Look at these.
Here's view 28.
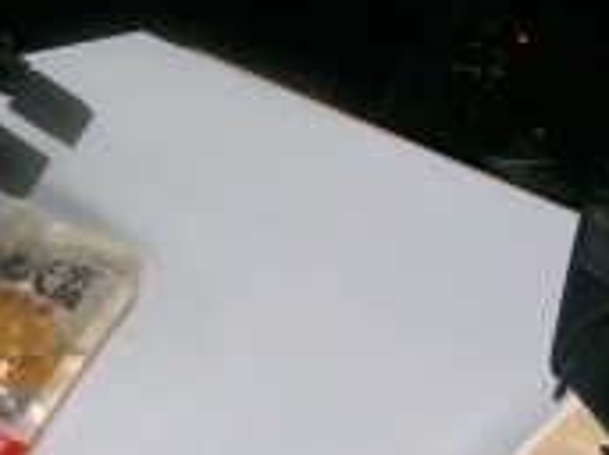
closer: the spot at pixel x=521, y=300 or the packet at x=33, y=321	The packet at x=33, y=321
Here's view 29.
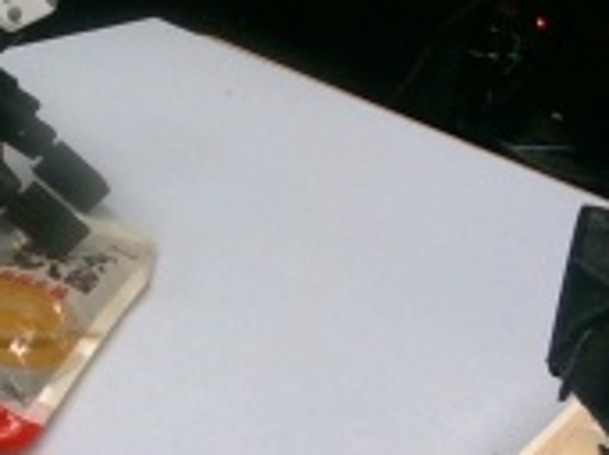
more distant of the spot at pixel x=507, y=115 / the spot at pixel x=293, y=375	The spot at pixel x=507, y=115
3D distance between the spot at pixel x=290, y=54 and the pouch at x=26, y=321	154 centimetres
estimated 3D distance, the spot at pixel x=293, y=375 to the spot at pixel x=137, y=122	28 centimetres
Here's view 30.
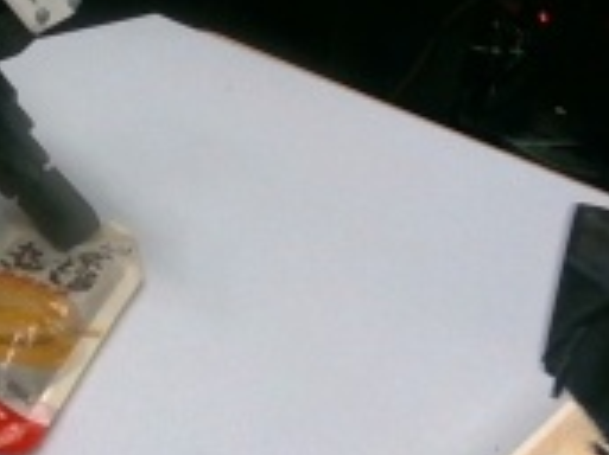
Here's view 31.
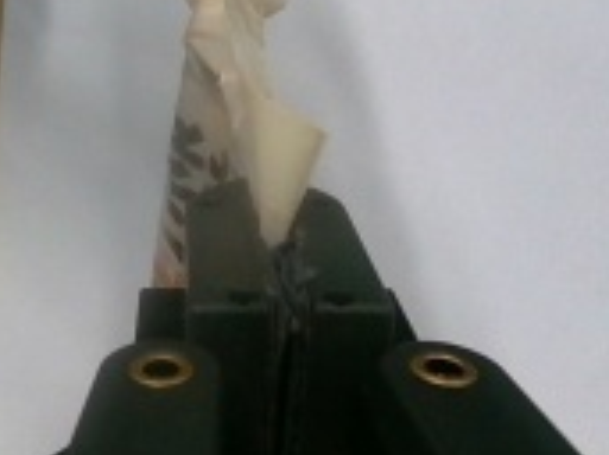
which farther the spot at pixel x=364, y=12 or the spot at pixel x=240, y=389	The spot at pixel x=364, y=12
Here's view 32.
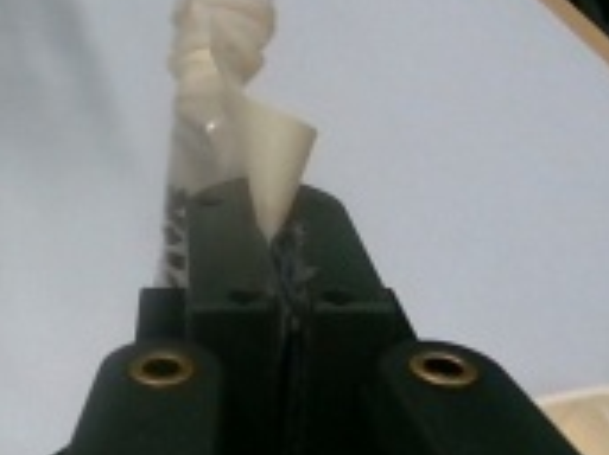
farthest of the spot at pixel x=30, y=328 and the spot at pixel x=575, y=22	The spot at pixel x=575, y=22
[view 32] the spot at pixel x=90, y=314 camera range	34 centimetres
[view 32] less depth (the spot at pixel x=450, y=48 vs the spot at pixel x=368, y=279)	The spot at pixel x=368, y=279
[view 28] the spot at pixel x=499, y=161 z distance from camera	223 centimetres
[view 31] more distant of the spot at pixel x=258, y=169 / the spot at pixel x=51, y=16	The spot at pixel x=51, y=16
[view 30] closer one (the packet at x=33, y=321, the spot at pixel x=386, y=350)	The packet at x=33, y=321
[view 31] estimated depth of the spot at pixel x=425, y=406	7 centimetres
